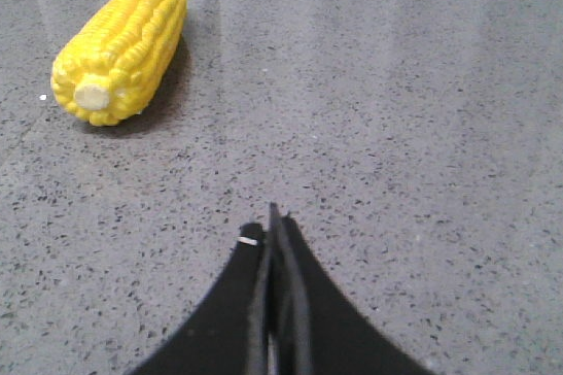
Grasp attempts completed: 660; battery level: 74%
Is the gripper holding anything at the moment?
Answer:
No, nothing visible
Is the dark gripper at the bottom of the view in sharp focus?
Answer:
No, the gripper looks blurry compared with the speckled surface.
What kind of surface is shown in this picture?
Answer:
A speckled grey stone-like surface
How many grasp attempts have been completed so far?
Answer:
So far, 660 grasp attempts have been completed.
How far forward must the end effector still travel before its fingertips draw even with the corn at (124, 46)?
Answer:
14.6 centimeters
